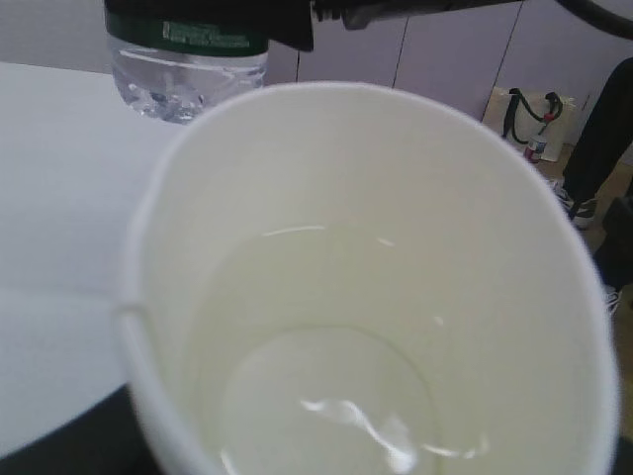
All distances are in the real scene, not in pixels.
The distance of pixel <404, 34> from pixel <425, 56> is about 0.5 ft.
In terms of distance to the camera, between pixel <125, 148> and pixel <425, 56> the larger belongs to pixel <425, 56>.
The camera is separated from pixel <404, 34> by 7.5 ft.
